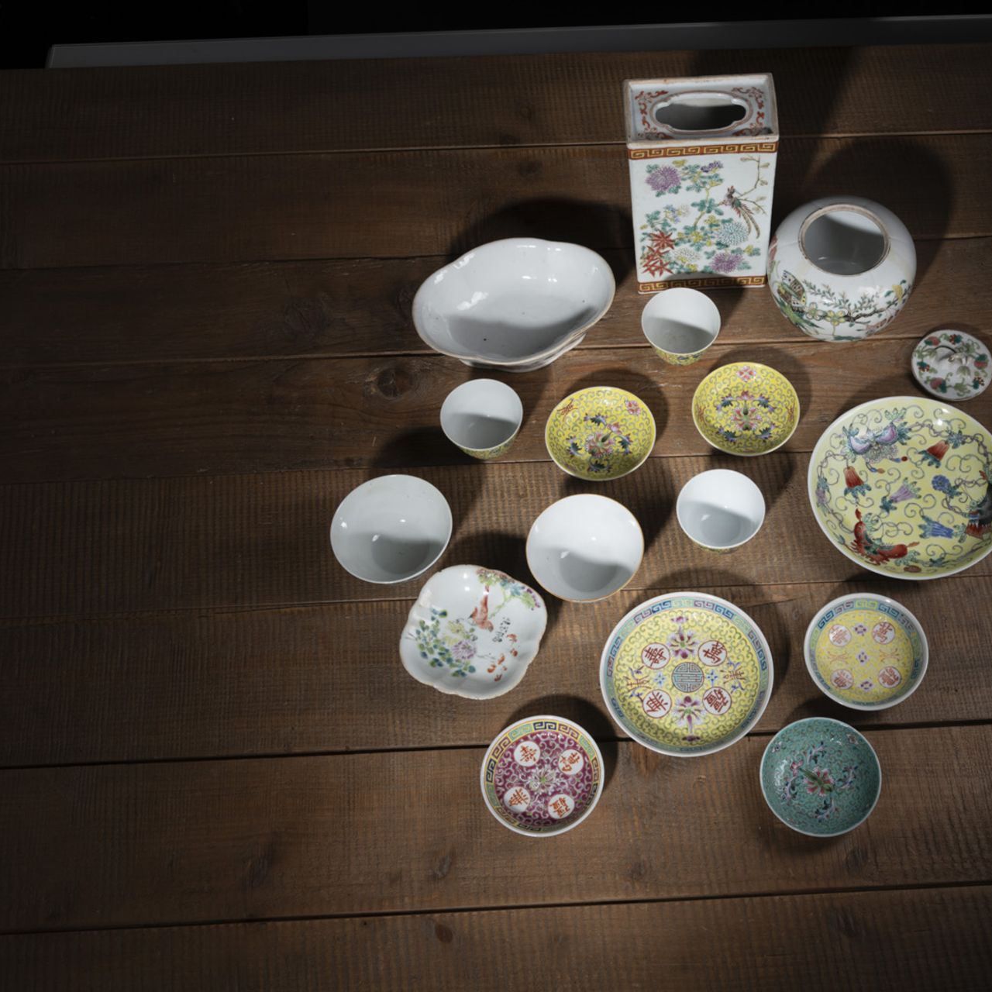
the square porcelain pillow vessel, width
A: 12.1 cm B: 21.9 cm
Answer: A
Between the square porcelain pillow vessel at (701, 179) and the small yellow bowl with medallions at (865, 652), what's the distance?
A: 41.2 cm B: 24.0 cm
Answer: A
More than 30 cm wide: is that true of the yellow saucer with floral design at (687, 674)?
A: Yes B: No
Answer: B
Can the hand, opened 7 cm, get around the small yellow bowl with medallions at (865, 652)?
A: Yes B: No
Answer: B
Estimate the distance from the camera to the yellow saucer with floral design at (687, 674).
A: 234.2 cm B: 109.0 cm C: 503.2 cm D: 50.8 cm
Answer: B
